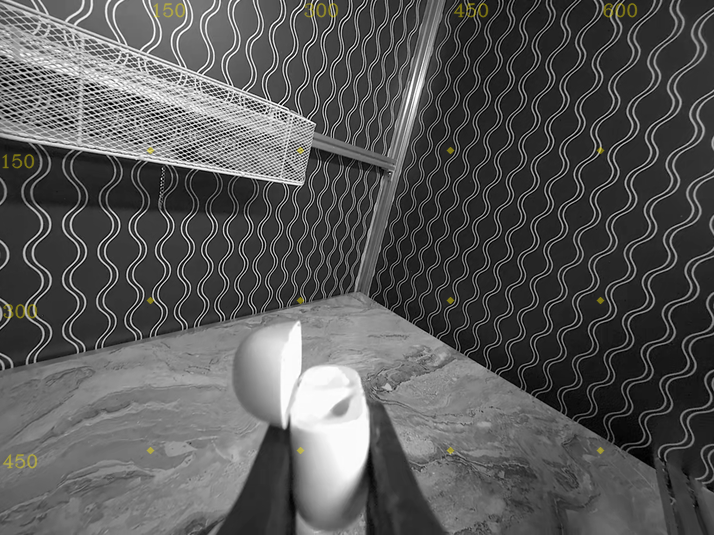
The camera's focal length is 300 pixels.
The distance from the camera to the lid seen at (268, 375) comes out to 7.5 centimetres.
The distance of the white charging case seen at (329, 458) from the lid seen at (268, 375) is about 2.3 centimetres.
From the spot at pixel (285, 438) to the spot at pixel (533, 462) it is 59.6 centimetres.
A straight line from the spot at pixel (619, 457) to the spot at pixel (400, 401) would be 40.7 centimetres long.
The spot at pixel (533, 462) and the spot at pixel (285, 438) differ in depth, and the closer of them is the spot at pixel (285, 438).
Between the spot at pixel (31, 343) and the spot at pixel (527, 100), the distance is 104.0 centimetres.
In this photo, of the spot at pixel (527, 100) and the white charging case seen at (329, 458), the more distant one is the spot at pixel (527, 100).
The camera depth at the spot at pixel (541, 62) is 68.2 centimetres.
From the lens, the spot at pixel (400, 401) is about 56.6 centimetres away.
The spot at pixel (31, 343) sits 41.7 centimetres from the camera.
